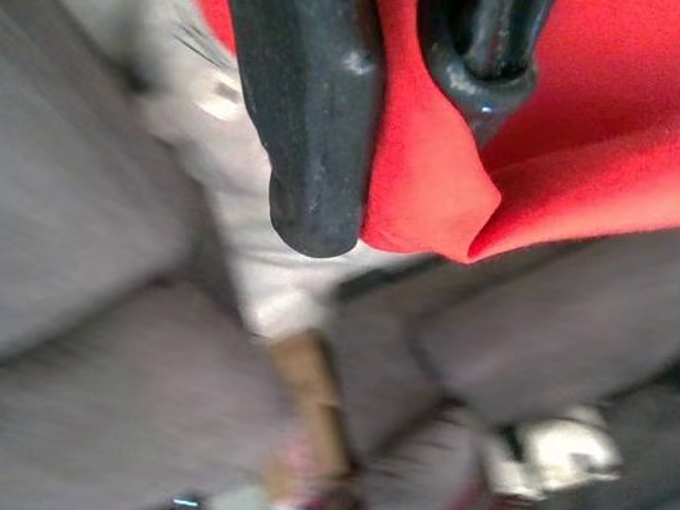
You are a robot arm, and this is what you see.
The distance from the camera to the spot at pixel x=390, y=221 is 0.074 m.
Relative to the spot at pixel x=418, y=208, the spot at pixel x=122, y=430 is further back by 0.430 m.
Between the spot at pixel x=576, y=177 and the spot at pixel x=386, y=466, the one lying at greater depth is the spot at pixel x=386, y=466.
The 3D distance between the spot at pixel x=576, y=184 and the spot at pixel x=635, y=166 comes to 0.009 m.
